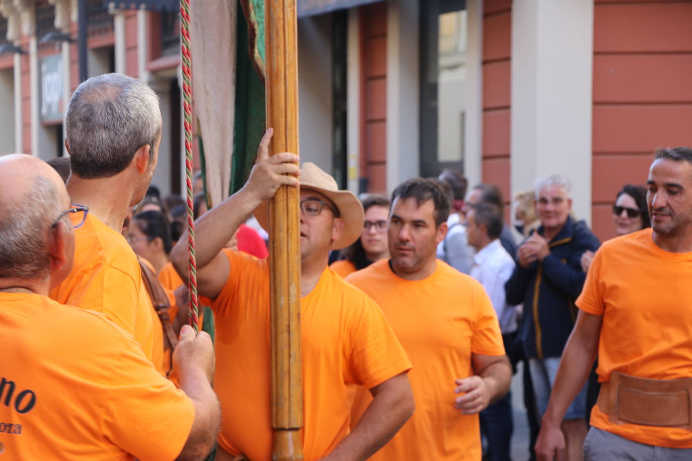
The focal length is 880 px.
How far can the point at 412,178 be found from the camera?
426 centimetres

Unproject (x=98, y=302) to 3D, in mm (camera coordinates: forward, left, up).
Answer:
(2088, 587, -171)

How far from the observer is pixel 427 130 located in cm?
963

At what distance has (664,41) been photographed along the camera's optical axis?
7.95 m

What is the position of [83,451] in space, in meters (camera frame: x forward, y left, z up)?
(1.88, 0.56, -0.47)

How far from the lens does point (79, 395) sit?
184 centimetres

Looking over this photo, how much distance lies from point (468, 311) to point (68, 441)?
90.6 inches

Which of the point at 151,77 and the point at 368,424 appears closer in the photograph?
the point at 368,424

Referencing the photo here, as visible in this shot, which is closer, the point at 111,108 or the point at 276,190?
the point at 111,108

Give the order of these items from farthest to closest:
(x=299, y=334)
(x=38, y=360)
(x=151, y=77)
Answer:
(x=151, y=77) > (x=299, y=334) > (x=38, y=360)

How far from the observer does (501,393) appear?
385cm

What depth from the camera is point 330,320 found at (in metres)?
3.14

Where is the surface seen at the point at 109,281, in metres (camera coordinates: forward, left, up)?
(2.13, 0.57, -0.12)

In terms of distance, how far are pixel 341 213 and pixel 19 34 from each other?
18133 millimetres

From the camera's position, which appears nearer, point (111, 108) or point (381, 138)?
point (111, 108)

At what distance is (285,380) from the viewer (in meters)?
2.68

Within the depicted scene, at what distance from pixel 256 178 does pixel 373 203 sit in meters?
2.70

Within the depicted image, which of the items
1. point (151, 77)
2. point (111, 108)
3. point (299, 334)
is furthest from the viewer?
point (151, 77)

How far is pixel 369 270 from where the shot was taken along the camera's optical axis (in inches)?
164

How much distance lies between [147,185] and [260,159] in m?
0.44

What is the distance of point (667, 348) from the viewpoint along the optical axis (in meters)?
3.68

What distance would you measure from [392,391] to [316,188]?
823 mm

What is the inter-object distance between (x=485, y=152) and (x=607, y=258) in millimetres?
4745
